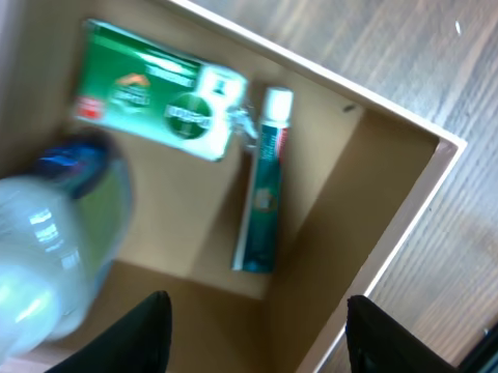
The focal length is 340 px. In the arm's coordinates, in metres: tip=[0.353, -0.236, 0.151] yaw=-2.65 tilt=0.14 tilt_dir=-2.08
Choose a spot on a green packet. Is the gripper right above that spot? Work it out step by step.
Green packet: at (160, 94)
Going straight down, the gripper lands at: (235, 152)
Gap right in the image ≈ -0.044 m
Gap up in the image ≈ 0.044 m
Image right, in the arm's axes = (cos(yaw), sin(yaw)) = (cos(-2.65), sin(-2.65)) = (-0.882, -0.472)
Image up, in the arm's axes = (-sin(yaw), cos(yaw)) = (0.472, -0.882)
Move = gap right * image right + gap up * image up = -0.044 * (-0.882, -0.472) + 0.044 * (0.472, -0.882) = (0.060, -0.018) m
New position = tip + move = (0.353, -0.236) + (0.060, -0.018) = (0.413, -0.254) m
Distance to move = sqrt(0.060^2 + (-0.018)^2) = 0.063 m
Lined up (within 0.02 m)? 0.063 >= 0.02, so no
